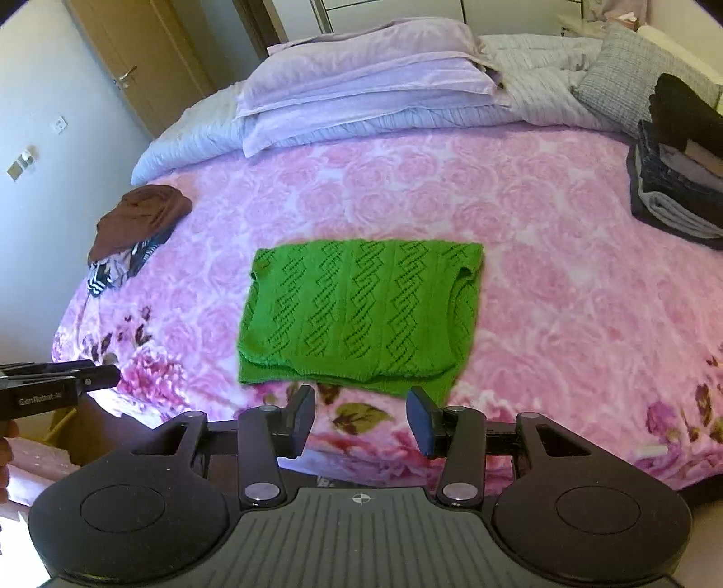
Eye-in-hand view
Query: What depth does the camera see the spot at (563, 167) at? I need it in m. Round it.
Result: 0.63 m from the camera.
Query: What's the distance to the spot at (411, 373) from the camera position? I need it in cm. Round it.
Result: Around 45 cm.
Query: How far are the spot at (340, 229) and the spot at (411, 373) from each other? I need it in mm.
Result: That's roughly 367 mm.
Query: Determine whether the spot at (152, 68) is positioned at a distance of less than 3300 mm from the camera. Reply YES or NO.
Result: YES
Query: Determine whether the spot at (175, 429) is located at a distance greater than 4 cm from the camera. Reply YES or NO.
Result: YES
